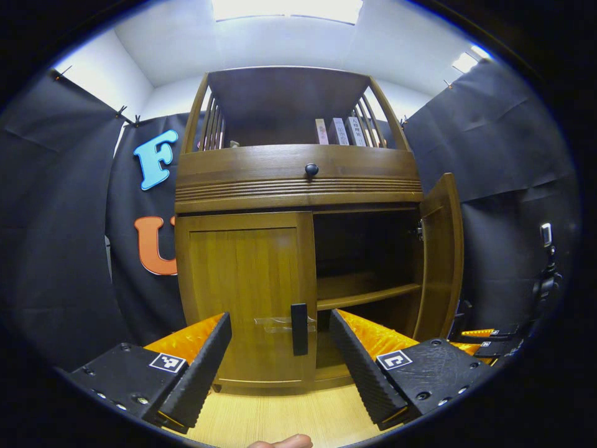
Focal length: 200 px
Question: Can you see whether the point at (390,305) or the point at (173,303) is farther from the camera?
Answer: The point at (173,303)

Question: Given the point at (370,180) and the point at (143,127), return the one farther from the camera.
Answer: The point at (143,127)

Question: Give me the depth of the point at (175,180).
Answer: Roughly 73.6 centimeters

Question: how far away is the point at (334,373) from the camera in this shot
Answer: Roughly 36.2 centimeters

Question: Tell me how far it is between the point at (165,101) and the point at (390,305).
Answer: Roughly 159.3 centimeters

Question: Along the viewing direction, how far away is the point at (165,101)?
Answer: Roughly 78.1 centimeters

